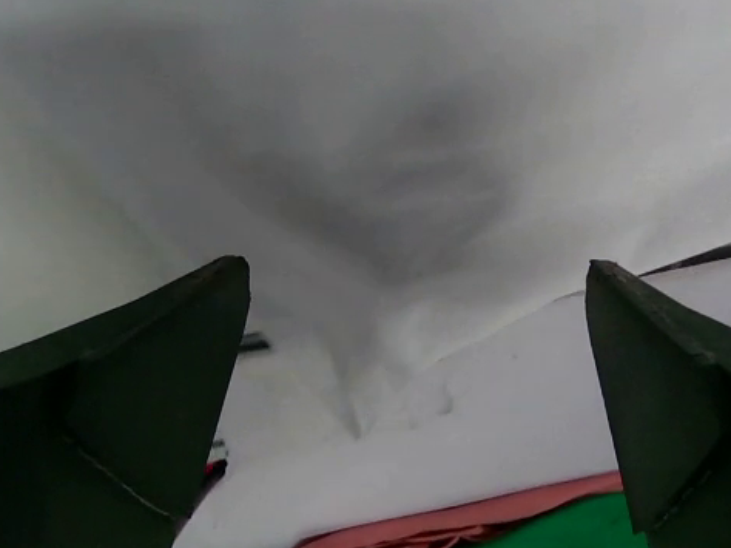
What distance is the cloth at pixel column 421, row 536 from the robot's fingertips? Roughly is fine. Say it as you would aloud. three hundred thirty-nine millimetres
